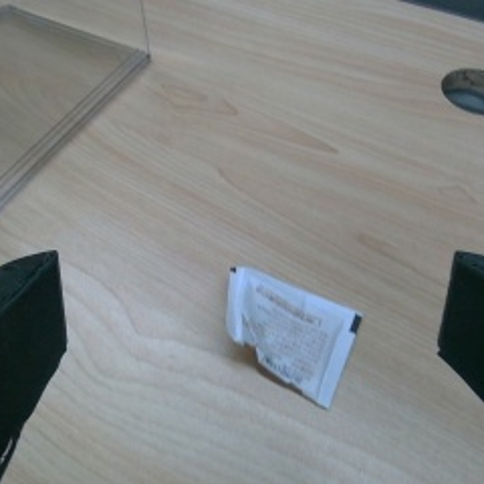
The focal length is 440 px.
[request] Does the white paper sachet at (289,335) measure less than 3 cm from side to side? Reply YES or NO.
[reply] NO
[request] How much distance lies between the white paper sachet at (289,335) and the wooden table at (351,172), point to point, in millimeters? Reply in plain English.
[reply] Between the white paper sachet at (289,335) and the wooden table at (351,172), the distance is 116 mm.
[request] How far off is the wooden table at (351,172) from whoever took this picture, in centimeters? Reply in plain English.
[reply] The estimated depth of the wooden table at (351,172) from the camera is 26.5 cm.
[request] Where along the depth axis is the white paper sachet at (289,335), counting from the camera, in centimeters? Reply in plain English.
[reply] The camera is separated from the white paper sachet at (289,335) by 20.4 cm.
